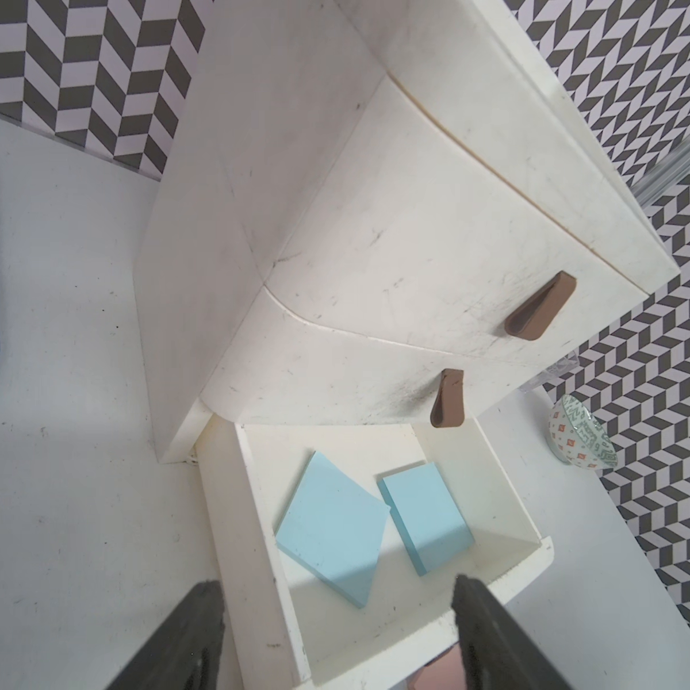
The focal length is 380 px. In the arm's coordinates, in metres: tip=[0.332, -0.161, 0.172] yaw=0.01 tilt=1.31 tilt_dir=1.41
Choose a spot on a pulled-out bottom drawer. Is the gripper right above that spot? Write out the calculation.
Pulled-out bottom drawer: pixel (287, 628)
Where the gripper would land: (149, 686)
Gap right in the picture ≈ 0.039 m
Gap up in the picture ≈ 0.015 m
Picture right, in the arm's axes = (cos(yaw), sin(yaw)) = (cos(0.01), sin(0.01)) = (1.000, 0.010)
Picture up, in the arm's axes = (-sin(yaw), cos(yaw)) = (-0.010, 1.000)
Move = gap right × picture right + gap up × picture up = 0.039 × (1.000, 0.010) + 0.015 × (-0.010, 1.000) = (0.039, 0.015) m
New position = tip + move = (0.332, -0.161) + (0.039, 0.015) = (0.371, -0.146) m
Length of the move = √(0.039² + 0.015²) = 0.042 m
Lined up (within 0.02 m)? 0.042 ≥ 0.02, so no
